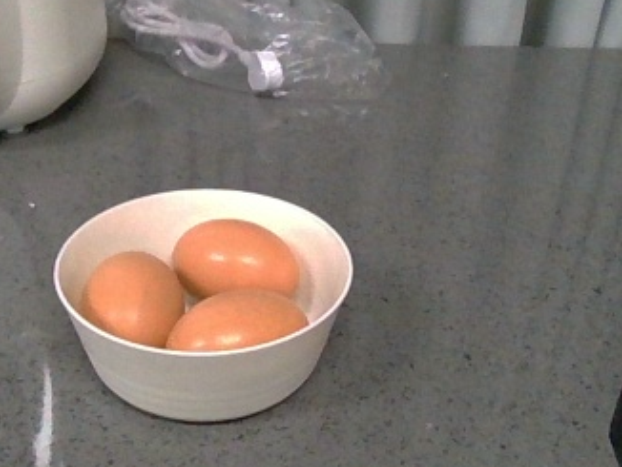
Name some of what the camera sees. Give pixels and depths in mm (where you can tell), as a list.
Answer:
- crumpled clear bag (248, 39)
- round white bowl (201, 355): 255 mm

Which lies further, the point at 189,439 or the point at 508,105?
the point at 508,105

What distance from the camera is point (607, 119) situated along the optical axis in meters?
0.584

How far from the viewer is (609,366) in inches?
13.29

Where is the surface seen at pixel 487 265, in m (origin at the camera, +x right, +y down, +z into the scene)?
(0.089, 0.017, 0.398)

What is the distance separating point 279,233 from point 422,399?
9.3cm

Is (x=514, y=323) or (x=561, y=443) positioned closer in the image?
(x=561, y=443)

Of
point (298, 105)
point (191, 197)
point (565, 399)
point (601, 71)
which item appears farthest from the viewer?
point (601, 71)

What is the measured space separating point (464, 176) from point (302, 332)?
24.7cm

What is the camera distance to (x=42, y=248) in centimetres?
38.3

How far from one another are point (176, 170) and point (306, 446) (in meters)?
0.236

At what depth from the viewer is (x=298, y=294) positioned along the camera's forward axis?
327 mm

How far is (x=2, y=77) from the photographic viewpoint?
448mm

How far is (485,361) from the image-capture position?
0.334 meters

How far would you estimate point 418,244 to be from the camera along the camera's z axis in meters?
0.412

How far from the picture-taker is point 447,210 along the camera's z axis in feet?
1.469

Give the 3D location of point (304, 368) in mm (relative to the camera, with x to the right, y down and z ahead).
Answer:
(-3, 52, 292)

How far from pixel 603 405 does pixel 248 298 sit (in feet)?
0.492
